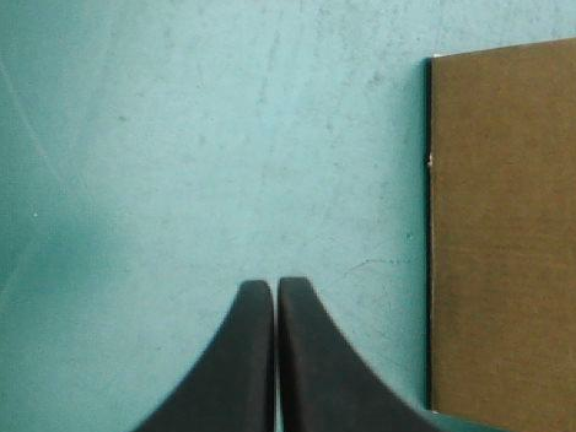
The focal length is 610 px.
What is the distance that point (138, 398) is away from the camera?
0.254 metres

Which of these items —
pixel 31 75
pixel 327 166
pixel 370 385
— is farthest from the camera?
pixel 327 166

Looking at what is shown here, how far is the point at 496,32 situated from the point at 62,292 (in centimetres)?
25.5

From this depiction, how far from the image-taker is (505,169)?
278 mm

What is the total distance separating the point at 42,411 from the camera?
239 millimetres

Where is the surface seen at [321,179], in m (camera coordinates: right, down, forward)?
(0.016, -0.017, 0.285)

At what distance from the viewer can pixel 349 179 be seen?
0.292m

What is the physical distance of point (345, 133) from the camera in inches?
11.41

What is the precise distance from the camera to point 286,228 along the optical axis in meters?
0.279

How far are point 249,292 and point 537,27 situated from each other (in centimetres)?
29.7

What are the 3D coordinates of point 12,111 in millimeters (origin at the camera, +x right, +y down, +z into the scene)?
(-105, -40, 227)

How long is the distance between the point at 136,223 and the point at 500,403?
18.1 centimetres

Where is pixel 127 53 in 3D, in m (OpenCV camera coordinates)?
(-0.066, -0.067, 0.244)

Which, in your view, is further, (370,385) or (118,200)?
(118,200)

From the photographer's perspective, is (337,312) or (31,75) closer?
(31,75)

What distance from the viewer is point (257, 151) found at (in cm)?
27.1

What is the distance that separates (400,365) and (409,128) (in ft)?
0.385

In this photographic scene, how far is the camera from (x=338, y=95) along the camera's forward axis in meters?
0.287

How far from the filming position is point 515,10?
0.332m

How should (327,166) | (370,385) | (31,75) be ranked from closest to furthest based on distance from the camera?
(370,385)
(31,75)
(327,166)

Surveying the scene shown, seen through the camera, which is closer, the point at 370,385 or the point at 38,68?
the point at 370,385

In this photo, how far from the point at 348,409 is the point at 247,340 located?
22mm

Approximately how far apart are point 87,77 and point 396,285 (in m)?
0.174
